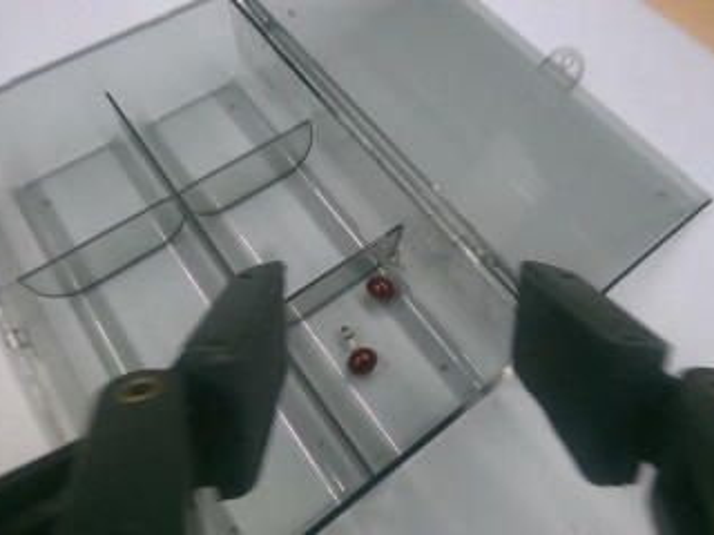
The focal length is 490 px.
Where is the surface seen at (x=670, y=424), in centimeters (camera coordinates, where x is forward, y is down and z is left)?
(6.4, 2.1, -4.2)

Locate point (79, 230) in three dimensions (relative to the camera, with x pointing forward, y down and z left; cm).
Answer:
(19.6, -1.5, 11.4)

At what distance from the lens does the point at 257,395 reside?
0.076 meters

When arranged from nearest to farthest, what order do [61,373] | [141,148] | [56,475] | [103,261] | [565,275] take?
[56,475], [565,275], [61,373], [103,261], [141,148]

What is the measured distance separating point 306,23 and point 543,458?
23.2 centimetres

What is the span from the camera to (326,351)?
17.9 cm

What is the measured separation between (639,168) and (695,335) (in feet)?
0.256

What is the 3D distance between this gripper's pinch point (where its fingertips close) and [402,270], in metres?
0.077

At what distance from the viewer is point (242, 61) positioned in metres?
0.220

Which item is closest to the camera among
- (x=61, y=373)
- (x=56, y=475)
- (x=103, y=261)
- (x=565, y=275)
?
(x=56, y=475)

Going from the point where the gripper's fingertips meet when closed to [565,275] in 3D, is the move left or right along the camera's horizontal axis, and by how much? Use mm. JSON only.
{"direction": "right", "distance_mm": 31}

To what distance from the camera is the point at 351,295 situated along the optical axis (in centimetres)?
18.8

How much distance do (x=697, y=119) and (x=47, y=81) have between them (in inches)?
11.26

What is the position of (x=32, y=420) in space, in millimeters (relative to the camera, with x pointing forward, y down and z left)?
(166, 53, 113)

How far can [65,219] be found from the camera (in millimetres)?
198

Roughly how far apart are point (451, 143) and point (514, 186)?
0.034 metres

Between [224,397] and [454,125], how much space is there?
0.630ft

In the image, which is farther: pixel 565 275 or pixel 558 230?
pixel 558 230

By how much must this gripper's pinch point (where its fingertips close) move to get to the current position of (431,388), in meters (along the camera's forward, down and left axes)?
(0.063, 0.037, -0.020)

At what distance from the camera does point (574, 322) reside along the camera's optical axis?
0.253ft

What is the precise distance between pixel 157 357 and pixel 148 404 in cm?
12.4

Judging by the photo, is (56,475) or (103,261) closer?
(56,475)

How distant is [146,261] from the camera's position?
19.1 centimetres

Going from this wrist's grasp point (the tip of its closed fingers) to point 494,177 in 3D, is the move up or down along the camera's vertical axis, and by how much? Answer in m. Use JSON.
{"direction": "up", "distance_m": 0.047}

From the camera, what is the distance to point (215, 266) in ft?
0.624

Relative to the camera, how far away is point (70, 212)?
0.199m
